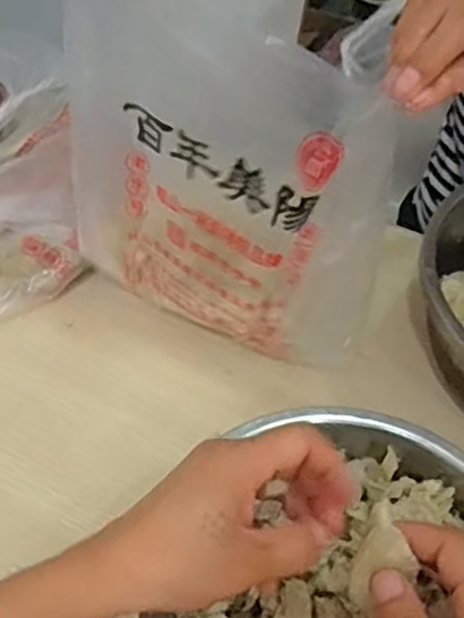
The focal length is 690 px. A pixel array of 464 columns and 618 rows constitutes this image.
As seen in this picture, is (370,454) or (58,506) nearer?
(370,454)

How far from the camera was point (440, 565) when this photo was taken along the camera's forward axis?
311 millimetres

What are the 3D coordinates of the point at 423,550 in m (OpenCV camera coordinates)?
(0.089, 0.114, 0.321)

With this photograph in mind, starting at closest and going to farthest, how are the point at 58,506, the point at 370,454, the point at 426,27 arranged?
the point at 426,27, the point at 370,454, the point at 58,506

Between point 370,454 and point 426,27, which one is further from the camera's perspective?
point 370,454

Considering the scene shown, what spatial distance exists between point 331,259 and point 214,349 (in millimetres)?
189

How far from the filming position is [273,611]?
0.40 metres

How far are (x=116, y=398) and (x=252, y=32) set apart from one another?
0.61 m

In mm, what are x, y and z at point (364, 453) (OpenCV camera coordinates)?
(90, 99, 469)

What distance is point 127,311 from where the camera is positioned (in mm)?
640

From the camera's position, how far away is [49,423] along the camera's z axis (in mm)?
561

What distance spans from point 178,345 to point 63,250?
13.3 cm

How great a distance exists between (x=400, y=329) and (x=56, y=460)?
0.32 metres

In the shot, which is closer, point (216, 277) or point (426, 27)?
point (426, 27)

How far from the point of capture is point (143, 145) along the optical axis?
50.3 cm

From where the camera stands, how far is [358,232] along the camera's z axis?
458mm

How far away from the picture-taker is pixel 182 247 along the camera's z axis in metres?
0.53

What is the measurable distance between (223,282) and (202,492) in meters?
0.24

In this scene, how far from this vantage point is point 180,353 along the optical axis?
2.017 feet

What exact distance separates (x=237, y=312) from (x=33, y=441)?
19.8 centimetres

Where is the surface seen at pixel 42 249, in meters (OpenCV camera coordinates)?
(-0.170, -0.052, 0.616)

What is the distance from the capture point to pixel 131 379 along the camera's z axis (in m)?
0.59

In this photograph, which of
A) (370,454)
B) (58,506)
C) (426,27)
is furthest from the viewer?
(58,506)
